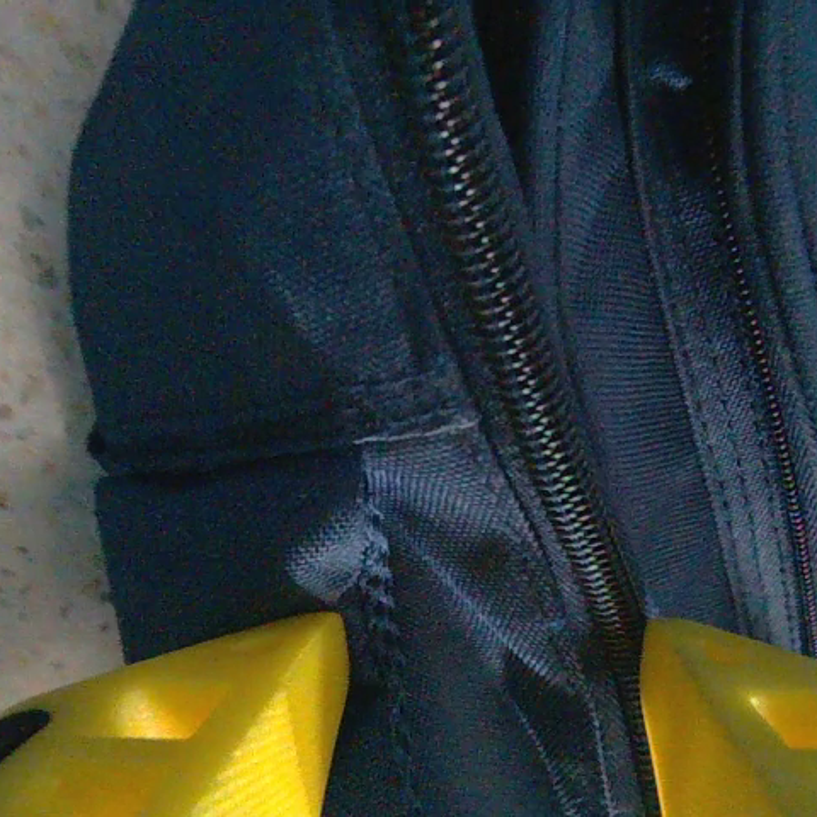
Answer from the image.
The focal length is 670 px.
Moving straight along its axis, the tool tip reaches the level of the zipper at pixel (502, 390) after 0.7 cm.
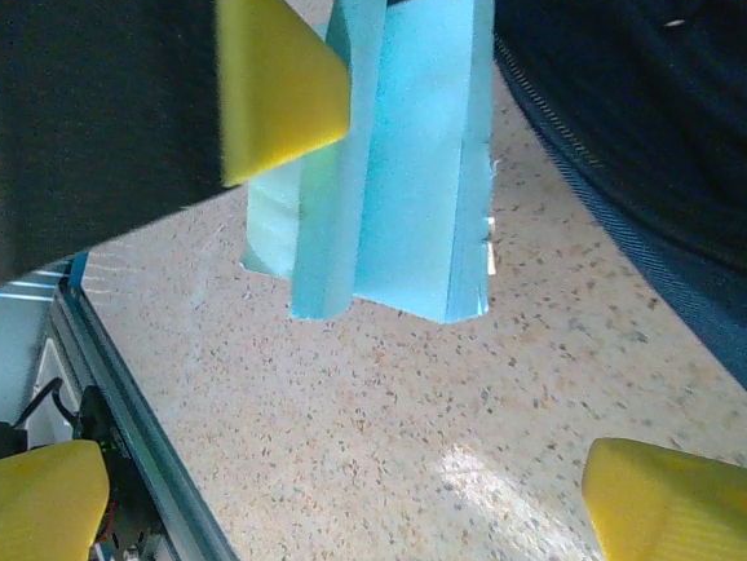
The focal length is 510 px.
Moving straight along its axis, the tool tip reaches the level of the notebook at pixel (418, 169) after 4.7 cm.
